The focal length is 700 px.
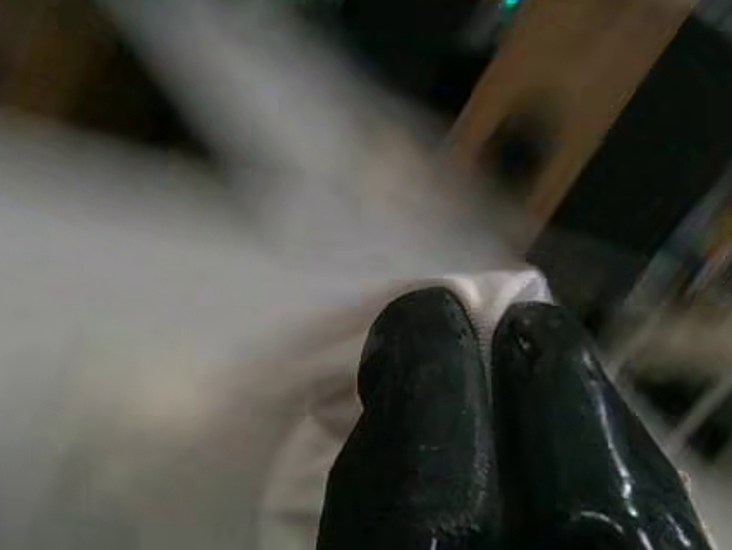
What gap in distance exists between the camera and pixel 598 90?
764 mm

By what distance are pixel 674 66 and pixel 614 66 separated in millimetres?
64

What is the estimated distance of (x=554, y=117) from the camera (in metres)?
0.797

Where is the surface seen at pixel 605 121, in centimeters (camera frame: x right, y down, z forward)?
(26.4, -16.8, 75.1)

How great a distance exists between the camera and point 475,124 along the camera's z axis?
874mm

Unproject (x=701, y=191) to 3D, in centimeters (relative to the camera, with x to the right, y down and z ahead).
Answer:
(43.7, -10.8, 87.6)

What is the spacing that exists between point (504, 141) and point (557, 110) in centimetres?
7.5

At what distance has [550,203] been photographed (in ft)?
2.570

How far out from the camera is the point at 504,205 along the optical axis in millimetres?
827

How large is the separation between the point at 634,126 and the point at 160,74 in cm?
55.4

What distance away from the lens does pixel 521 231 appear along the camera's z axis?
2.649ft

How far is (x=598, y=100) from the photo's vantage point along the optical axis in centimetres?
76.2

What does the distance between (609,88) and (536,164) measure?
0.376 ft

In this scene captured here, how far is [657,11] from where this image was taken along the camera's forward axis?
2.390 ft

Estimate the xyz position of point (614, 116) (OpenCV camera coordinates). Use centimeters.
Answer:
(27.1, -17.3, 74.5)

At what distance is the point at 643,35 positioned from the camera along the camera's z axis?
73.6 centimetres
